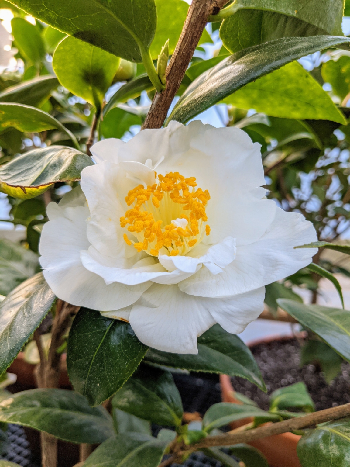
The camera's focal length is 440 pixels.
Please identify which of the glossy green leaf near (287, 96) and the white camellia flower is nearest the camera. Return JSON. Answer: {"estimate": "white camellia flower"}
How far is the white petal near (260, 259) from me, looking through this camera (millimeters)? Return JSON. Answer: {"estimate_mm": 149}
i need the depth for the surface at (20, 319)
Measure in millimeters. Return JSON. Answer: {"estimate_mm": 151}
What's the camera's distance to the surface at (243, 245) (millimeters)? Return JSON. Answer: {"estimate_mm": 156}
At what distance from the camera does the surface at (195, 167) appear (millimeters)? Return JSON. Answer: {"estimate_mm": 167}
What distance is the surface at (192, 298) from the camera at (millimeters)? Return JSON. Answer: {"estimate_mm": 148}
